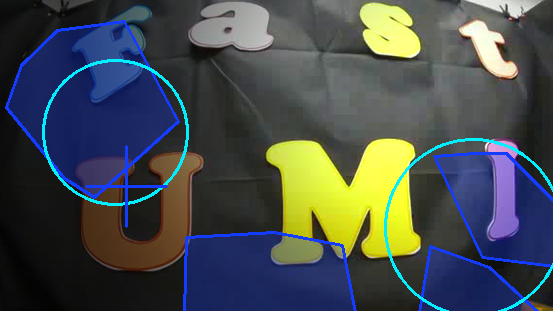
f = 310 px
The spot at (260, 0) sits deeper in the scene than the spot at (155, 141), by 0.130 m.
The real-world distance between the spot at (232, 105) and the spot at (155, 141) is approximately 0.212 m.
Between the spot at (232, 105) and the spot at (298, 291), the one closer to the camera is the spot at (298, 291).
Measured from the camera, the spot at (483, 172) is 0.682 m away.
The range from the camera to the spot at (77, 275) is 0.599 m.
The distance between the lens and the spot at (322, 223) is 0.648 m.
